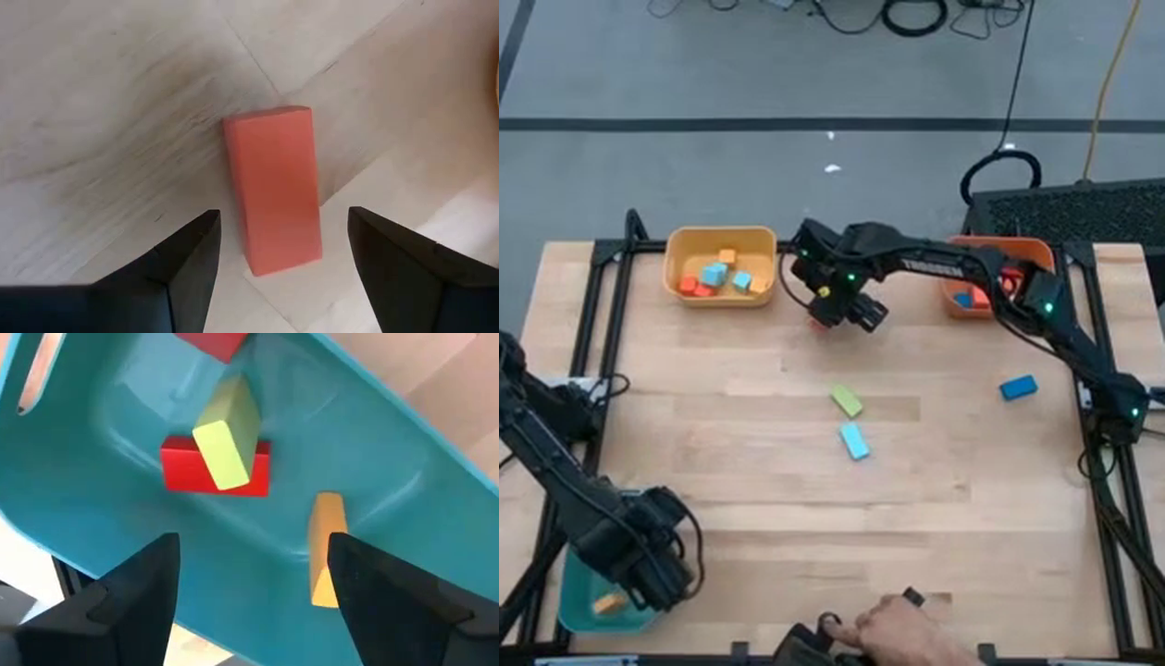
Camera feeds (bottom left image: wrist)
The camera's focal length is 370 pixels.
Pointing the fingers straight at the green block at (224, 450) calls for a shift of 1 centimeter left and 2 centimeters up.
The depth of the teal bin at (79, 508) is 19 centimeters.
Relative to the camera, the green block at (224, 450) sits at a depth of 15 centimeters.
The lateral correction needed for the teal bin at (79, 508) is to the left.
